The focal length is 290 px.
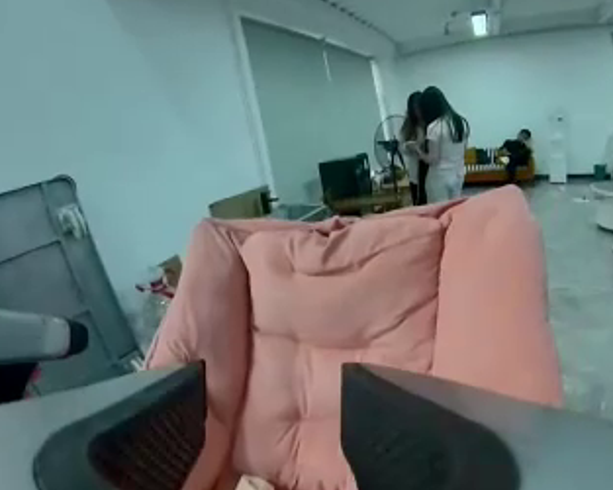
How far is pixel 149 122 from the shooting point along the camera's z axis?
1.555 m

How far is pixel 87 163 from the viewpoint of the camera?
1279mm

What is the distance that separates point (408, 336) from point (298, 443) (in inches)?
11.62

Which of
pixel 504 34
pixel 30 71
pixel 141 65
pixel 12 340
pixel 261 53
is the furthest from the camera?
pixel 504 34

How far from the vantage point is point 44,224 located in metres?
1.023

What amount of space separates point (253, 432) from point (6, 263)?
1.248m

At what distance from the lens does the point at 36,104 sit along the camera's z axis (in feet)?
3.326

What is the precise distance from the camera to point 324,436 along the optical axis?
0.522 meters

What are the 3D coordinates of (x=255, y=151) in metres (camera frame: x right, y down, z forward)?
(-0.409, -0.763, 2.327)

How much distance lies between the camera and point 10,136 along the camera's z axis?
941 mm

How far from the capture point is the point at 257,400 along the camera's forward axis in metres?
0.561

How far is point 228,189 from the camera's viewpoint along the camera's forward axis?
2115 millimetres

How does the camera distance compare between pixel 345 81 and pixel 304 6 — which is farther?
pixel 345 81

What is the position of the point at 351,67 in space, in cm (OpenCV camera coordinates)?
(74.3, -264.9, 404.4)

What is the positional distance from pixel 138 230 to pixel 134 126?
24.64 inches

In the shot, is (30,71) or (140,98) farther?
(140,98)

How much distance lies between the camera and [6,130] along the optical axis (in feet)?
3.023

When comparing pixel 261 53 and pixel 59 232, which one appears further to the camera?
pixel 261 53

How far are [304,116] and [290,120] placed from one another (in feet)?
0.881

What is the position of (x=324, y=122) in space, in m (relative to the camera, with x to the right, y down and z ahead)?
(0.233, -1.444, 3.356)

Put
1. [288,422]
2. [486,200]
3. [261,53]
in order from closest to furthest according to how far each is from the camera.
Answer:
[486,200] → [288,422] → [261,53]

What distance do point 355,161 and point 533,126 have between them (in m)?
3.674

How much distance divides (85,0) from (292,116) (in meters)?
2.112
